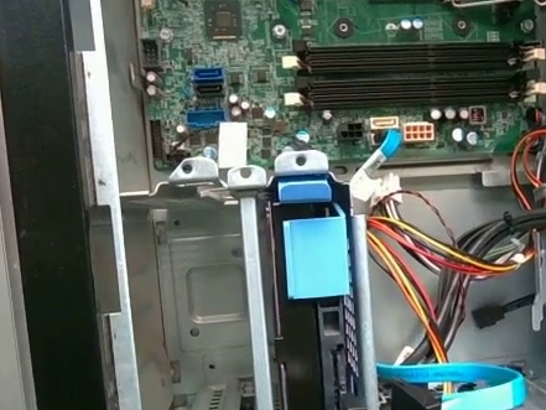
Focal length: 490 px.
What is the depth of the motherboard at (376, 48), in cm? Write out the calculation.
Physical size ~ 23.5 cm
Edge pixels: (142, 56), (535, 44)
Size in the image = sqrt((535 - 142)**2 + (56 - 44)**2) = 393 px
Depth = focal length * physical size / size in the image = 490 * 23.5 / 393 = 29.3 cm
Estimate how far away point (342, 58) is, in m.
0.291
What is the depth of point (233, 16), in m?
0.287
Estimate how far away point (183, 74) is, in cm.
28.6
